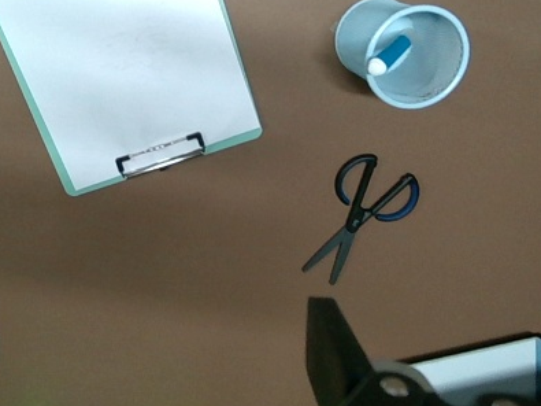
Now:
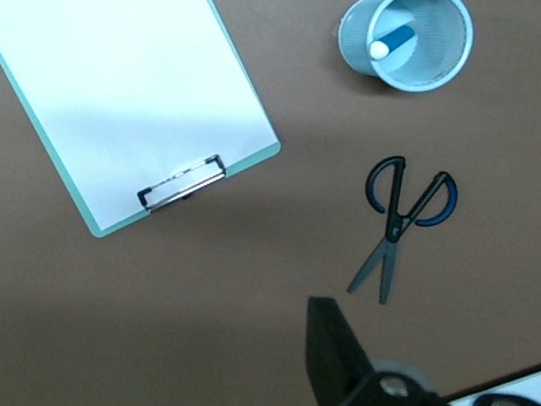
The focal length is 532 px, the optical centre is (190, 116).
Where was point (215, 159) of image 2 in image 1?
[196, 137]
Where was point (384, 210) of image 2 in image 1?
[348, 202]
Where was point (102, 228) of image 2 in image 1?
[76, 188]
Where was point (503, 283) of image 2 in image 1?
[442, 277]
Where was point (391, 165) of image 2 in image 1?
[363, 162]
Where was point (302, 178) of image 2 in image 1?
[277, 164]
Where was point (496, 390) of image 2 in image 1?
[417, 366]
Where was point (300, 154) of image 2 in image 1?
[279, 141]
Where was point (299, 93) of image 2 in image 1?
[288, 83]
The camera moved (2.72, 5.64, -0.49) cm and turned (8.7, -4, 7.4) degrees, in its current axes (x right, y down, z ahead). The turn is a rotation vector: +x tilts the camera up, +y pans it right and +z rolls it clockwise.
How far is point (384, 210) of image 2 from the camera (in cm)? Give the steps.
In image 1: (348, 202)
Lens distortion: small
With the camera's turn undone = (348, 202) rotated by (-8.7, 4, -7.4) degrees = (411, 265)
Parallax in y = 265 − 210 = 55 px
Pixels from centre = 265 − 116 = 149 px
Depth = (focal length × move down − pixels from centre × move ahead) ÷ parallax = (532 × 5.64 − 149 × (-0.49)) ÷ 55 = (3000.48 − (-73.01)) ÷ 55 = 3073.49 ÷ 55 = 55.9 cm
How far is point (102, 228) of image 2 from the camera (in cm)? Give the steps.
In image 1: (76, 188)
Lens distortion: small
With the camera's turn undone = (76, 188) rotated by (-8.7, 4, -7.4) degrees = (127, 283)
Parallax in y = 283 − 228 = 55 px
Pixels from centre = 283 − 116 = 167 px
Depth = (focal length × move down − pixels from centre × move ahead) ÷ parallax = (532 × 5.64 − 167 × (-0.49)) ÷ 55 = (3000.48 − (-81.83)) ÷ 55 = 3082.31 ÷ 55 = 56.0 cm
